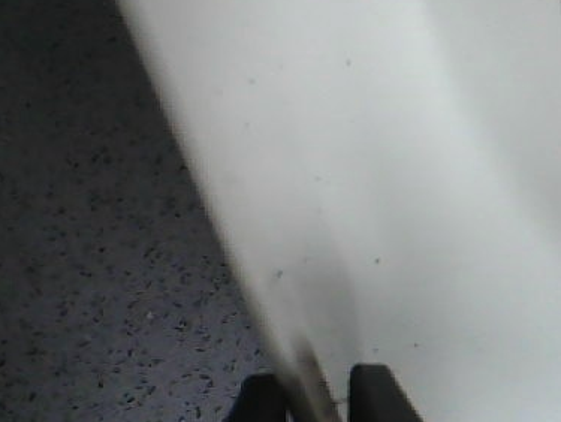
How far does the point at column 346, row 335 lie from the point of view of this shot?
14.2 centimetres
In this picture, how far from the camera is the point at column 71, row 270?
24.3 centimetres
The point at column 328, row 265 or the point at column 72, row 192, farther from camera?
the point at column 72, row 192
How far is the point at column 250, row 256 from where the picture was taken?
14.2 centimetres
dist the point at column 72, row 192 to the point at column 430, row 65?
14.2 centimetres
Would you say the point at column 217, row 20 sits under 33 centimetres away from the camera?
yes
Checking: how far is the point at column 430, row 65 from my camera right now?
14.7 centimetres
